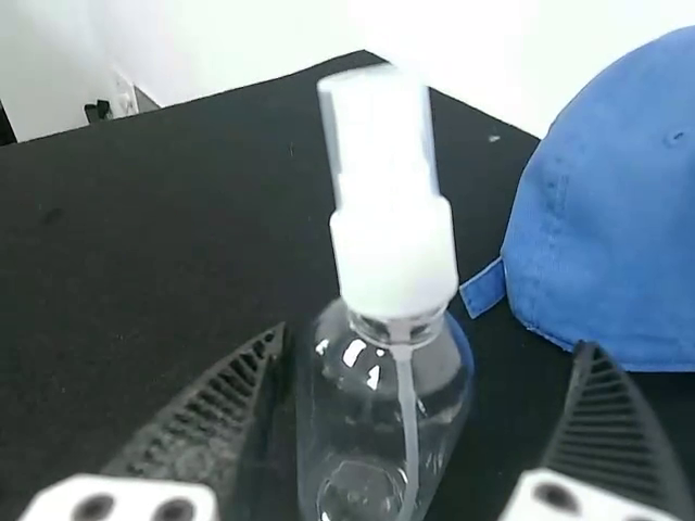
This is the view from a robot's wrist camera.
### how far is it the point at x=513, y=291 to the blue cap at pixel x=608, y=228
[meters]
0.046m

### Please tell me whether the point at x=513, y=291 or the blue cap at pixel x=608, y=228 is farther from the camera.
The farther one is the point at x=513, y=291.

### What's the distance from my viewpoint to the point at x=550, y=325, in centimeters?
About 19.1cm.

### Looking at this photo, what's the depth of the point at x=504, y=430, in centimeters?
Roughly 18.1cm.

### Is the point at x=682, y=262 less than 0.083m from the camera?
no

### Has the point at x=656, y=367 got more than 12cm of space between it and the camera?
yes

